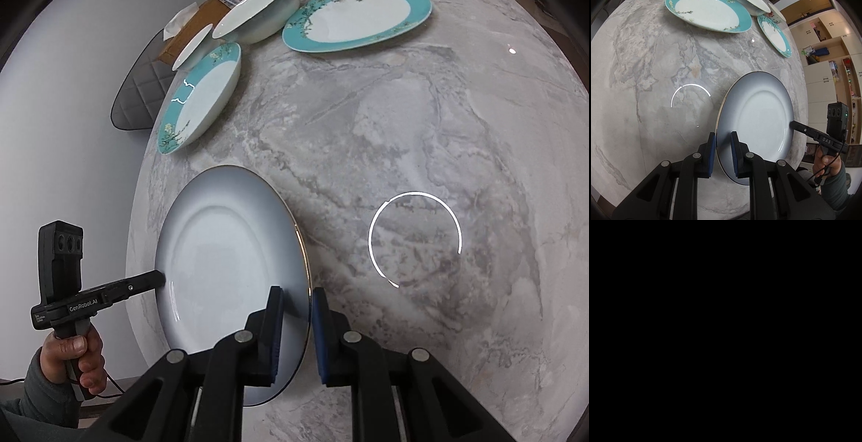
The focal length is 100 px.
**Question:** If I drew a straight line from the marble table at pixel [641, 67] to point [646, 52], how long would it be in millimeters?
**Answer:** About 28 mm

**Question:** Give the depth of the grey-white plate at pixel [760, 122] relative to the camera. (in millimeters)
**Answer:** About 145 mm

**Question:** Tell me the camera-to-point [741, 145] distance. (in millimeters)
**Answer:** About 91 mm

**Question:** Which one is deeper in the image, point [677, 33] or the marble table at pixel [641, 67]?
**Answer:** Point [677, 33]

